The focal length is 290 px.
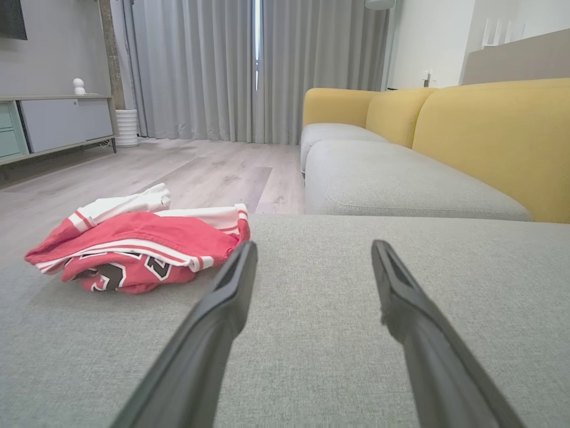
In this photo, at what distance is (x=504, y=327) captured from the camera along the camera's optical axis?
23.6cm

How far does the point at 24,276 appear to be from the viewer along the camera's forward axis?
331 mm

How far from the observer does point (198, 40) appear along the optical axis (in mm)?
3505

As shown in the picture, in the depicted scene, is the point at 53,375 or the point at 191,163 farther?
the point at 191,163

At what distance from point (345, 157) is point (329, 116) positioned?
1.93m

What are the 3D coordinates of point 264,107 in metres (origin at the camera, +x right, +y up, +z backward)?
(-0.247, 1.334, -3.721)

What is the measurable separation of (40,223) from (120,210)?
1367 mm

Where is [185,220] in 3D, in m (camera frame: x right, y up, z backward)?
(-0.104, -0.007, -0.317)

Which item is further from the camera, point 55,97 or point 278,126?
point 278,126

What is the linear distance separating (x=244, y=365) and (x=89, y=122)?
2873 mm

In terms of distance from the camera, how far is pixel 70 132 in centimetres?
227.3

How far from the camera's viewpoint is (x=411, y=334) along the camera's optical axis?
0.07m

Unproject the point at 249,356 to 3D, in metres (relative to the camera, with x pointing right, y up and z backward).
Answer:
(-0.027, -0.109, -0.219)

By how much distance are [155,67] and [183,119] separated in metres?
0.64

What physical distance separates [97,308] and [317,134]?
6.317 ft

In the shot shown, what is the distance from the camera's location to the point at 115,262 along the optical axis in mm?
277

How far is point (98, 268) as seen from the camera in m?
0.28

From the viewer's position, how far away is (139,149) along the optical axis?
307.1 cm

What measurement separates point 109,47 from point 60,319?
3540 millimetres

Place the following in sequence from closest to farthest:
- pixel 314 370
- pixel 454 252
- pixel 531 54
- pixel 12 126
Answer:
1. pixel 314 370
2. pixel 454 252
3. pixel 531 54
4. pixel 12 126

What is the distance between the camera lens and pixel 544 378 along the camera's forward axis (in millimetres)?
191

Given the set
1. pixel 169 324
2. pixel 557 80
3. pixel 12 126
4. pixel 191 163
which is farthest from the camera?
pixel 191 163

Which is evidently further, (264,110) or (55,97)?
(264,110)
